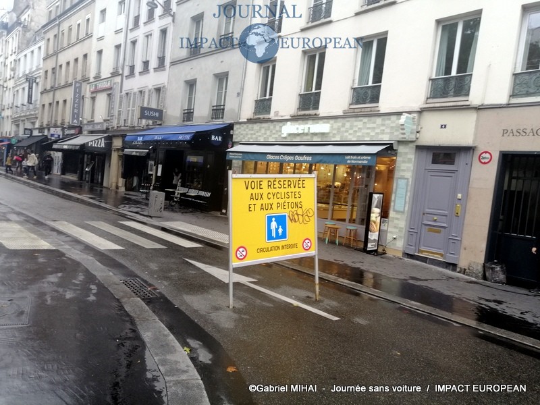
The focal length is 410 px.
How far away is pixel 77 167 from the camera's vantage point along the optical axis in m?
32.3

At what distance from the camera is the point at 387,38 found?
11.8 m

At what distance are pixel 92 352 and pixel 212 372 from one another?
1.16 metres

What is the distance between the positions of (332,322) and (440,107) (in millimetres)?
7020

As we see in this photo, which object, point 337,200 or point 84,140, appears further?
point 84,140

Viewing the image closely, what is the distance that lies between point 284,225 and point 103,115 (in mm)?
25430

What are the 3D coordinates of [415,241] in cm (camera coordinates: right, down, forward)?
(376, 100, 1058)

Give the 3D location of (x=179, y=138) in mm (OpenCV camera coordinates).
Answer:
(-3736, -2625, 16844)

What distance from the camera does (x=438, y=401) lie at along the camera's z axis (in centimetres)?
355

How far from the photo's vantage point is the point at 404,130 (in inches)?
414

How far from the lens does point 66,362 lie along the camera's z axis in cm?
361

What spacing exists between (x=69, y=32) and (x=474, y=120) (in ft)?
112

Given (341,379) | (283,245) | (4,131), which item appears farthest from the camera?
(4,131)

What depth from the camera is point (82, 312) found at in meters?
4.80

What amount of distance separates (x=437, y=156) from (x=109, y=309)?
851 centimetres

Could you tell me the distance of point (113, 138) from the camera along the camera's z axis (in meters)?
25.8

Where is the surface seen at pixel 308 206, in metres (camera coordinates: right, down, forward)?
(0.60, 0.06, 6.33)

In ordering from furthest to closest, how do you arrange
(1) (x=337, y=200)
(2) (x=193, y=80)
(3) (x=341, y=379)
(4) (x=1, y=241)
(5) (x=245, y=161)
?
1. (2) (x=193, y=80)
2. (5) (x=245, y=161)
3. (1) (x=337, y=200)
4. (4) (x=1, y=241)
5. (3) (x=341, y=379)

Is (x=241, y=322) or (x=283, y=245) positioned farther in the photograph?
(x=283, y=245)

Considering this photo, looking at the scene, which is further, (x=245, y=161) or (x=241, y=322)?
(x=245, y=161)

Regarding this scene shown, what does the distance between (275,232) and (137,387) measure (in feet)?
10.0

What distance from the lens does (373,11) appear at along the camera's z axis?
12.0 meters

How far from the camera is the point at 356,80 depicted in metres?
12.5
